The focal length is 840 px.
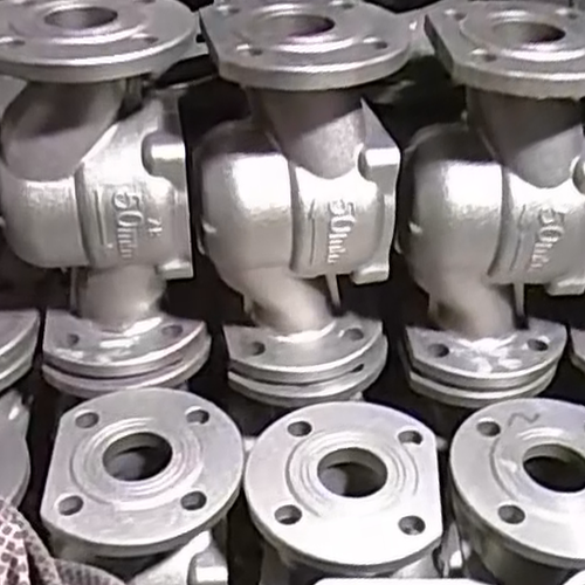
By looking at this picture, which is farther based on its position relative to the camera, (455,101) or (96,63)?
(455,101)

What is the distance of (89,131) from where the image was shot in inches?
24.06

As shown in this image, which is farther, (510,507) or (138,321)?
(138,321)

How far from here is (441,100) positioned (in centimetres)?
74.2

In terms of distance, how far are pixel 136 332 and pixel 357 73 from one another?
12.55 inches

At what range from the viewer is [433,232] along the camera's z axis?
2.093 ft

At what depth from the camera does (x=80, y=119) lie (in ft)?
2.002

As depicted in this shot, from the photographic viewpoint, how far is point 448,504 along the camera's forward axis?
0.739 metres

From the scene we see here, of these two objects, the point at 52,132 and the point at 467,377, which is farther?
the point at 467,377

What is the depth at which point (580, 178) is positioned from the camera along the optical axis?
0.611 m

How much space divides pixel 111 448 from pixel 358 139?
30.7 centimetres

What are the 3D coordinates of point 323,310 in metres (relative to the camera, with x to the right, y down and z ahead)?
(0.027, 0.016, 0.731)

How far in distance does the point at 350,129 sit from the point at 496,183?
0.115 meters

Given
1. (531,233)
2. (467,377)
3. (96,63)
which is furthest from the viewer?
(467,377)

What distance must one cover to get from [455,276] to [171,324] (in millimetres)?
253

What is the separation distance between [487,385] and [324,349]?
0.460 feet

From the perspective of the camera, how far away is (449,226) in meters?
0.635

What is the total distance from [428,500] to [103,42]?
0.396 metres

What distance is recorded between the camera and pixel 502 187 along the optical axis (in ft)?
2.017

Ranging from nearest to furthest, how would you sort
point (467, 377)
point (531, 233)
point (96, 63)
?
1. point (96, 63)
2. point (531, 233)
3. point (467, 377)

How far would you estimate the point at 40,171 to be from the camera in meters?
0.632

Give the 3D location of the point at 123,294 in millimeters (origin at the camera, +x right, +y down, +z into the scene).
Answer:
(-141, 2, 702)

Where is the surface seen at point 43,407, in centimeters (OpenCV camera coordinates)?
(-24.2, 11.3, 81.9)
